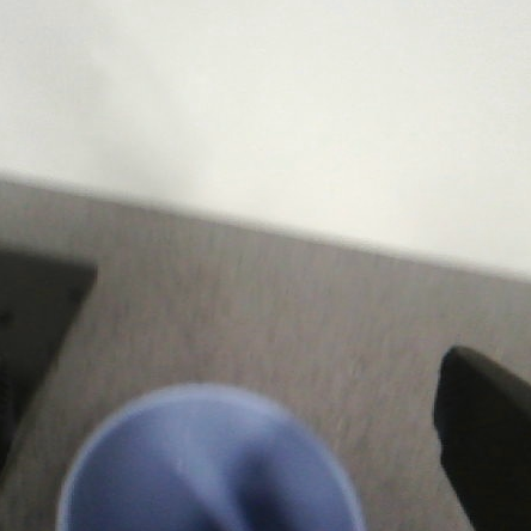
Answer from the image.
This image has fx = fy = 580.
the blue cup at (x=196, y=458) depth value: 8.3 inches
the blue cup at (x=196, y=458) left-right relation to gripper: left
